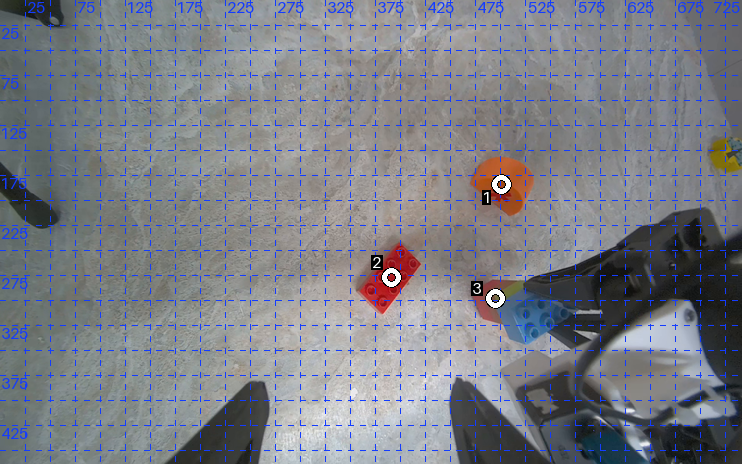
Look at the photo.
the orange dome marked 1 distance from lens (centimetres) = 28.3
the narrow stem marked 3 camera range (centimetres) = 24.2
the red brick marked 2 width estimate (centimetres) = 3.2
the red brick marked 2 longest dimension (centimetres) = 6.2
